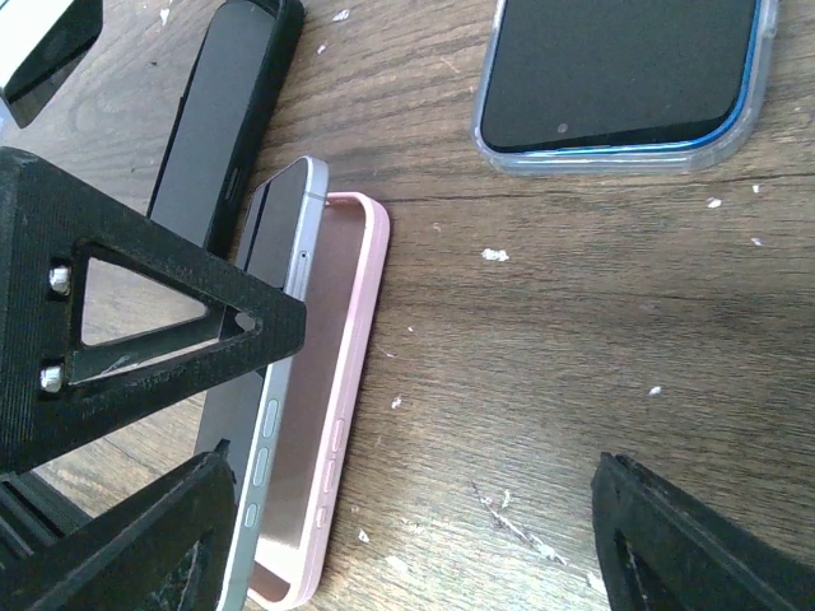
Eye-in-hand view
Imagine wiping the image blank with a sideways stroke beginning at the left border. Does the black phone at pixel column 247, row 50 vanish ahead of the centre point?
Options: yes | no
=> yes
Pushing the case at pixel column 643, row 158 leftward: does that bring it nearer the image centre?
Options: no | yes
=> yes
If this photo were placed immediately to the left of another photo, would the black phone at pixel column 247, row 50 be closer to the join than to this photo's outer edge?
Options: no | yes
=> no
